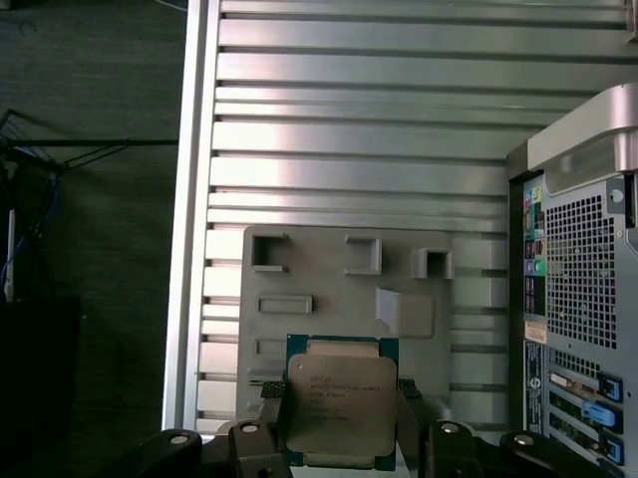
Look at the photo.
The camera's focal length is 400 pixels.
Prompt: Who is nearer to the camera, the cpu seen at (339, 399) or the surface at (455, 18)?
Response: cpu seen at (339, 399)

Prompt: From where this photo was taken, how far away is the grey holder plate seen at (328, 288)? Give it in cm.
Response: 41.2

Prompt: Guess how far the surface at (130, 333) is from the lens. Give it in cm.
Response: 124.8

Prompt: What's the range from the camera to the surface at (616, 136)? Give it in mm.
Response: 264

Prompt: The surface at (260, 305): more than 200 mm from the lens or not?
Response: Yes

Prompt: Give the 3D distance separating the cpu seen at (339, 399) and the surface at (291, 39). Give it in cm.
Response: 41.0

